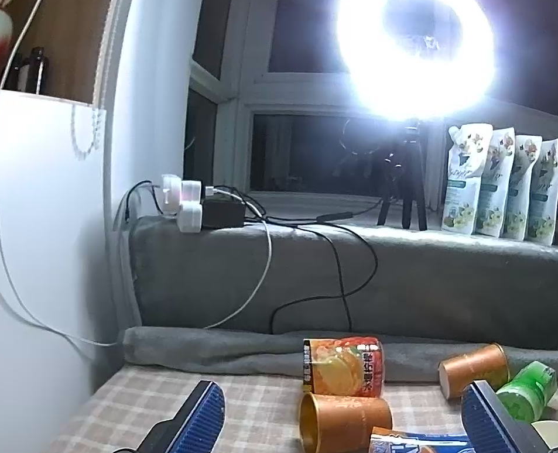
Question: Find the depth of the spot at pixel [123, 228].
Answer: Estimated at 55.7 centimeters.

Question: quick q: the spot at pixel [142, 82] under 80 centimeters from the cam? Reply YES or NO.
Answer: YES

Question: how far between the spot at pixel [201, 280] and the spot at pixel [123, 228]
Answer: Somewhere around 16.3 centimeters.

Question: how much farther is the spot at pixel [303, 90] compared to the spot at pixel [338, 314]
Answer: 70.8 centimeters, approximately.

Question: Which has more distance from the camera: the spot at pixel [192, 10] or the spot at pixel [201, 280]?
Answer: Probably the spot at pixel [192, 10].

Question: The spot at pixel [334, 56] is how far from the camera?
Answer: Around 120.4 centimeters.

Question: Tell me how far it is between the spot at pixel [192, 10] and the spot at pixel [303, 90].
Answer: 55.1 centimeters

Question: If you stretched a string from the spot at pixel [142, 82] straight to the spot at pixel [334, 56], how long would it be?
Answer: Best guess: 81.5 centimeters.

